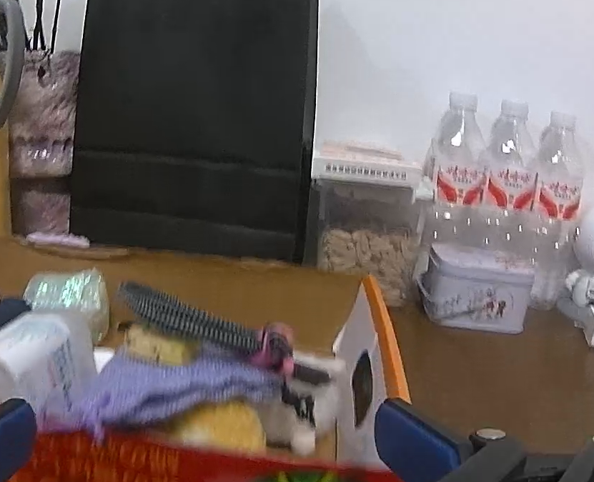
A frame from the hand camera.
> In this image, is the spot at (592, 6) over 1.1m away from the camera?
nope
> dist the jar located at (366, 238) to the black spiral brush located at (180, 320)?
0.315m
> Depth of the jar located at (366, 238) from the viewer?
0.516m
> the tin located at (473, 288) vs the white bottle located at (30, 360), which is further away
the tin
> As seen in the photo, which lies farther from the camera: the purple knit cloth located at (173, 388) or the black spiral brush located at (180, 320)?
the black spiral brush
